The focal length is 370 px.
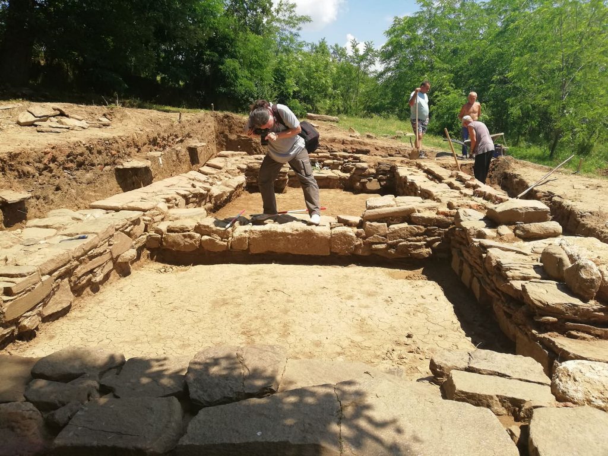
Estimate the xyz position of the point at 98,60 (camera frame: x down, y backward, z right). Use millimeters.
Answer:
(-5007, -11188, -6123)

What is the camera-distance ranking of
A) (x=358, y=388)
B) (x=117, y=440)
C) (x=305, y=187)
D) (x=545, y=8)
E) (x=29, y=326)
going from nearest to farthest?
(x=117, y=440)
(x=358, y=388)
(x=29, y=326)
(x=305, y=187)
(x=545, y=8)

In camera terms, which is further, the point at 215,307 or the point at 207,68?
the point at 207,68

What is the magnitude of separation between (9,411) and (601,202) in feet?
28.3

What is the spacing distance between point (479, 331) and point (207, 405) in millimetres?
2986

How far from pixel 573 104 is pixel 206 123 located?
12.0 meters

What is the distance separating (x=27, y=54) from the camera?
9.85 meters

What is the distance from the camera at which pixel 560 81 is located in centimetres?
1295

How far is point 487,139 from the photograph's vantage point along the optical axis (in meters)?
7.66

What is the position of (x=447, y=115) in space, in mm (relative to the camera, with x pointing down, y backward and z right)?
(-5479, -18250, 6982)

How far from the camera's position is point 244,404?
2027mm

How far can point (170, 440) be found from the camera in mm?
1836

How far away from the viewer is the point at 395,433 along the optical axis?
1.81m

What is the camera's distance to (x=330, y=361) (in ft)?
8.84

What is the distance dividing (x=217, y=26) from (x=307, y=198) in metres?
11.9

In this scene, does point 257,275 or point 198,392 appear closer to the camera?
point 198,392

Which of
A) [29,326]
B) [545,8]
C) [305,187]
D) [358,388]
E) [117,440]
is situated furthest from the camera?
[545,8]

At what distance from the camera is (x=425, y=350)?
3.60 metres

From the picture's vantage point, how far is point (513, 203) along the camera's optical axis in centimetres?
480

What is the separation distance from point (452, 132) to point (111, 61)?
1482cm

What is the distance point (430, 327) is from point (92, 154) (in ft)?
20.4

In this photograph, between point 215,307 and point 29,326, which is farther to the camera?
point 215,307

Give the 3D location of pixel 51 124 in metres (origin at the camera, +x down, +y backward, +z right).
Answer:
(-1.88, -6.82, -4.59)
